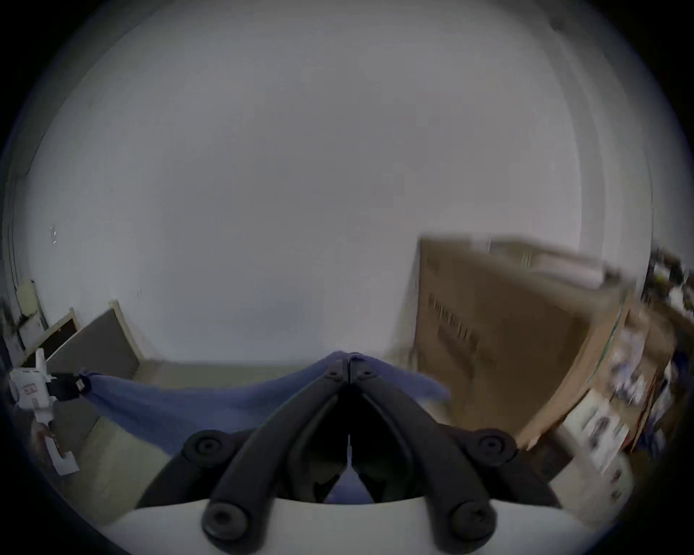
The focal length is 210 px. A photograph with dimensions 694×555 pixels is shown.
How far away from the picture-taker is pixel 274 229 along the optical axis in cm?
63.1

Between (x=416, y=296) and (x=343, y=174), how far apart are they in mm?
517

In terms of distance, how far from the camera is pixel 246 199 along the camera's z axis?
0.587 metres

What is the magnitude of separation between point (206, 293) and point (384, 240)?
70.5 centimetres

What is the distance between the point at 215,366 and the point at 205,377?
0.232 ft

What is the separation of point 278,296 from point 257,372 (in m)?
0.322

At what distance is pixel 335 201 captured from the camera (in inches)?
24.44

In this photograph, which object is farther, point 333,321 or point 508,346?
point 333,321

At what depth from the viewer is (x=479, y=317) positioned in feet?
1.251

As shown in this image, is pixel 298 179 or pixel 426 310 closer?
pixel 298 179

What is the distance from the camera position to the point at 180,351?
77.8 centimetres

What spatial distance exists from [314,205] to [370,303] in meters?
0.404

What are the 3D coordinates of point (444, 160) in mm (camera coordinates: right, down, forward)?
(340, -408, 589)

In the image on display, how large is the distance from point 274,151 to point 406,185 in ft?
1.455

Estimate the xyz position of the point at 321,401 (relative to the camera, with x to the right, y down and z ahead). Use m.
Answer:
(-0.010, 0.049, 0.072)

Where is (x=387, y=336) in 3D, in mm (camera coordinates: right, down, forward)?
(169, 247, 825)

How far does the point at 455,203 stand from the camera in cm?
64.7

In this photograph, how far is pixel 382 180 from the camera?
0.609 meters

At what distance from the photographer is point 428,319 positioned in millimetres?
661

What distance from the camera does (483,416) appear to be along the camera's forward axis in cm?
33.0

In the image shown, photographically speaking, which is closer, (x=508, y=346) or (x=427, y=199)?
(x=508, y=346)
